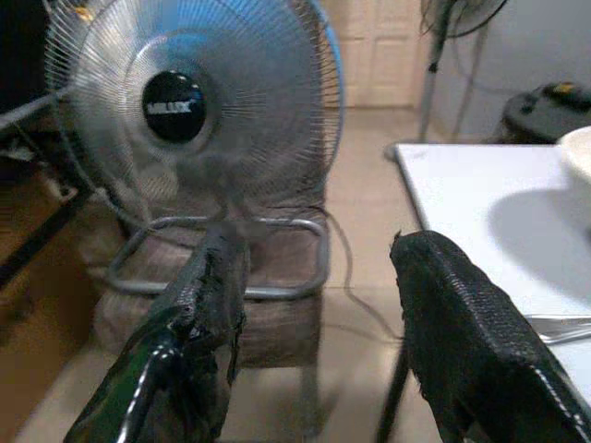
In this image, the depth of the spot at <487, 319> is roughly 6.3 cm.
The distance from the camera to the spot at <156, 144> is 49.1 cm.
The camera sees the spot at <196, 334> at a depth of 6.3 cm.
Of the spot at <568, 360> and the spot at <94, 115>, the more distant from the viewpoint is the spot at <94, 115>.
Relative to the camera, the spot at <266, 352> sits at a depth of 59.9 cm.
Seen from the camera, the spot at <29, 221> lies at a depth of 80.1 cm.
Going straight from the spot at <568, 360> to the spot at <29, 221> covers 92.7 cm.
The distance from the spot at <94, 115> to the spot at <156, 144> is 8.7 cm.
